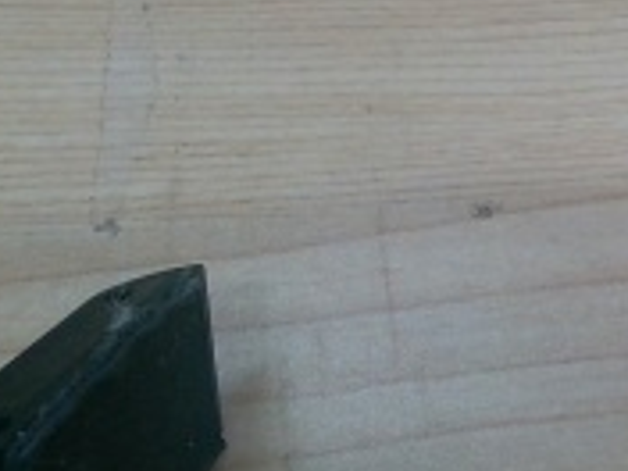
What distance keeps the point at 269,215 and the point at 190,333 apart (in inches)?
1.34

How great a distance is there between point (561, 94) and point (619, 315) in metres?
0.039

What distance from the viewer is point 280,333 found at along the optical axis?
10.9 centimetres

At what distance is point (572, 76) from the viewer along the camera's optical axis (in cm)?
12.2

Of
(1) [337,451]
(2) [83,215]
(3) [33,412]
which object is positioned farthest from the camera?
(2) [83,215]

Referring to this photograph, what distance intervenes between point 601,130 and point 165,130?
0.224ft

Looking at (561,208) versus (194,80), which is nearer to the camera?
(561,208)

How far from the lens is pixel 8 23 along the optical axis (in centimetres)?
14.8

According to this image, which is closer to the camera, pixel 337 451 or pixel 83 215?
pixel 337 451

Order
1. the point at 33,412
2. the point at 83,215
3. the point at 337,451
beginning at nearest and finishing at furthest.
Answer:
the point at 33,412 < the point at 337,451 < the point at 83,215

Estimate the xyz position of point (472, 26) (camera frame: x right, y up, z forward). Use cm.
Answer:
(2.7, 3.5, 13.0)

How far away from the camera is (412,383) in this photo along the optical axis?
0.102 meters

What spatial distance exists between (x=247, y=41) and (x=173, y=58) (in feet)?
0.041

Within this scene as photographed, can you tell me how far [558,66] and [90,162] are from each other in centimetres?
7.5

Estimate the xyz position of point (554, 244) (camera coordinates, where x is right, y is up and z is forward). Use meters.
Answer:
(0.035, -0.001, 0.108)

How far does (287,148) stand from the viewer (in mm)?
124

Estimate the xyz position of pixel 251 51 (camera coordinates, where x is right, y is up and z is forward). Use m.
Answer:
(-0.009, 0.030, 0.135)

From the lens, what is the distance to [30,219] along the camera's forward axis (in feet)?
0.415

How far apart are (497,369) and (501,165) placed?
0.033m

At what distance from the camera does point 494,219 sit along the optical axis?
0.366 ft

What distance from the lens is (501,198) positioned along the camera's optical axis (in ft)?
0.371

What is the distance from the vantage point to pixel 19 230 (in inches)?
4.95

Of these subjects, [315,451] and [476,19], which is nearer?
[315,451]
